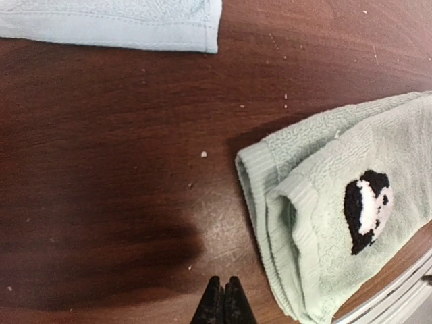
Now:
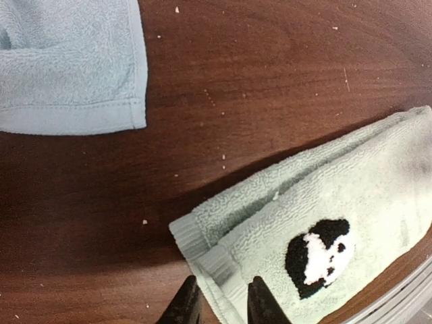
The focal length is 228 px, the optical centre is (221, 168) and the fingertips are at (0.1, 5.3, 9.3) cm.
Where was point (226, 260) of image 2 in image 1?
[307, 186]
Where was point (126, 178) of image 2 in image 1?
[189, 102]
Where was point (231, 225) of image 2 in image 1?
[299, 159]
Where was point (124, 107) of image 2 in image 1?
[199, 28]
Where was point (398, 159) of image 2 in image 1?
[420, 129]
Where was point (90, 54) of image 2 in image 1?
out of view
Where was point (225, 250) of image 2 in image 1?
[303, 176]
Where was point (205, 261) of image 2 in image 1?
[284, 188]
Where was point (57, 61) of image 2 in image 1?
out of view
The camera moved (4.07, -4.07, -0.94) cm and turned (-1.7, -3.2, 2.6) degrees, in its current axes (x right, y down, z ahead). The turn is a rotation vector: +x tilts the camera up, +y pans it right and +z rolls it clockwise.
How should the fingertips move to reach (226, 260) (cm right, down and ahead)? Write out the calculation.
In image 1: (307, 186)
Lens distortion: small
With the camera's turn undone = (307, 186) rotated by (1.7, 3.2, -2.6) degrees = (322, 175)
Disparity in x = 322 - 226 = 96 px
Pixels from centre = 322 - 221 = 101 px
Depth = (focal length * move right - pixels from centre * move ahead) / disparity = (228 * 4.07 - 101 * (-0.94)) / 96 = (927.96 - (-94.94)) / 96 = 1022.9 / 96 = 10.7 cm
Right of the camera: about 0.2 cm
Down from the camera: about 4.5 cm
Offset = (right, down, depth) - fingertips = (0.2, 4.5, 10.7) - (0.1, 5.3, 9.3) = (0.1, -0.8, 1.4) cm
Is that point where the fingertips would close? maybe
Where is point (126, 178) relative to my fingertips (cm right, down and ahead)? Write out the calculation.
In image 1: (189, 102)
Lens distortion: small
With the camera's turn undone = (189, 102) rotated by (1.7, 3.2, -2.6) degrees = (199, 96)
Disparity in y = 96 - 178 = -82 px
Pixels from centre = 96 - 168 = -72 px
Depth = (focal length * move down - pixels from centre * move ahead) / disparity = (228 * (-4.07) - (-72) * (-0.94)) / (-82) = (-927.96 - 67.68) / (-82) = -995.64 / (-82) = 12.1 cm
Right of the camera: about -5.4 cm
Down from the camera: about 0.6 cm
Offset = (right, down, depth) - fingertips = (-5.4, 0.6, 12.1) - (0.1, 5.3, 9.3) = (-5.5, -4.7, 2.8) cm
Is that point where the fingertips would close? no
